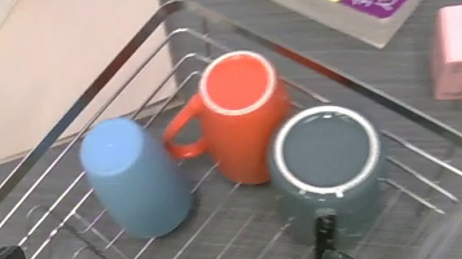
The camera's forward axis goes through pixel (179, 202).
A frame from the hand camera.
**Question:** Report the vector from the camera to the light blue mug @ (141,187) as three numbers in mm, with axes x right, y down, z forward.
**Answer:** -29, -12, 393

